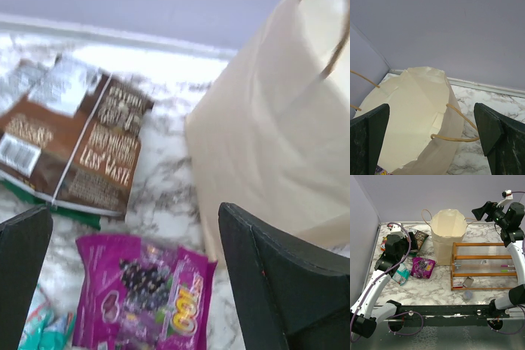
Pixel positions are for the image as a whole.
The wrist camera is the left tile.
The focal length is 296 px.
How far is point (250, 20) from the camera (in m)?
0.574
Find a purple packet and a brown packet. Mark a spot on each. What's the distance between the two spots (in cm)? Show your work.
Purple packet: pixel (142, 290), depth ≈ 35.2 cm
Brown packet: pixel (74, 143), depth ≈ 34.6 cm
Difference across the image ≈ 19.2 cm
Depth difference = 35.2 - 34.6 = 0.6 cm
Straight-line distance = √(difference across the image² + depth difference²) = √(19.2² + 0.6²) = 19.2 cm
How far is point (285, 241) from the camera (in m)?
0.093
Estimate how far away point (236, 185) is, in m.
0.334
